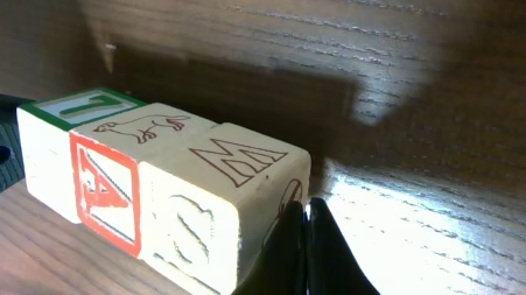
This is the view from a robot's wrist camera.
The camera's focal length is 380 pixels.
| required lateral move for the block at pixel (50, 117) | Left. |
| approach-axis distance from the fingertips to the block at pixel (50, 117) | 1.0 inches. |
